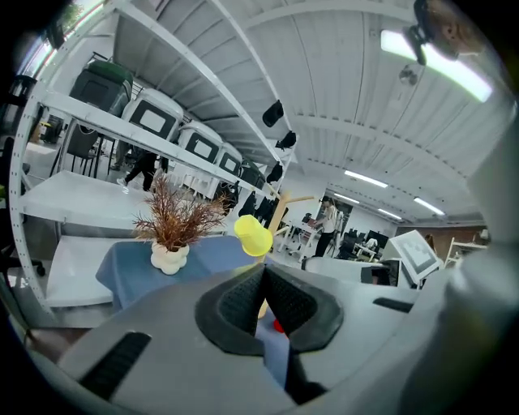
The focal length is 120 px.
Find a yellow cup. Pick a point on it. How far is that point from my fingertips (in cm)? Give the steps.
Where the fingertips would meet: pixel (270, 261), depth: about 11.0 cm
Yellow cup: pixel (255, 238), depth: about 22.3 cm
Ahead = object depth - fingertip depth = 22.3 - 11.0 = 11.3 cm
Right of the fingertips: about -2.2 cm
Down from the fingertips: about 0.9 cm
Distance = sqrt(ahead^2 + right^2 + down^2) = sqrt(11.3^2 + (-2.2)^2 + 0.9^2) = 11.5 cm
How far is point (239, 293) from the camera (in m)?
0.070
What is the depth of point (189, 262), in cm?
36.0
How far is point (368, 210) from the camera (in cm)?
431.6
